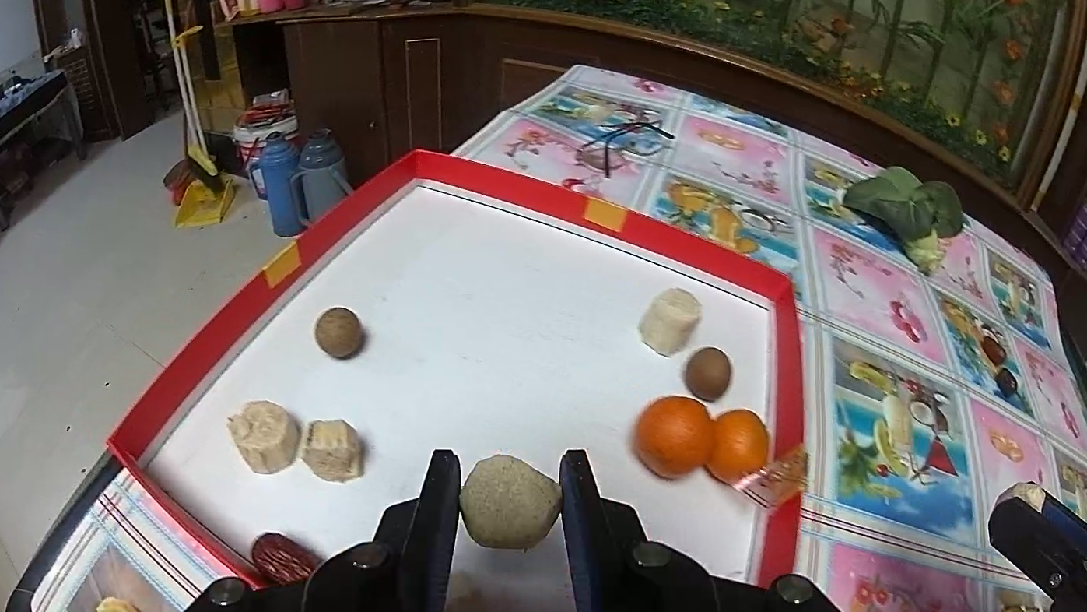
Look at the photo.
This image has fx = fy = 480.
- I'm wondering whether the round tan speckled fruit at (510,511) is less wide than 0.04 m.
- Yes.
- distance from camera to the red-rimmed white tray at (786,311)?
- The red-rimmed white tray at (786,311) sits about 24.5 cm away.
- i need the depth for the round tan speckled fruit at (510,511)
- The depth is 11.5 cm.
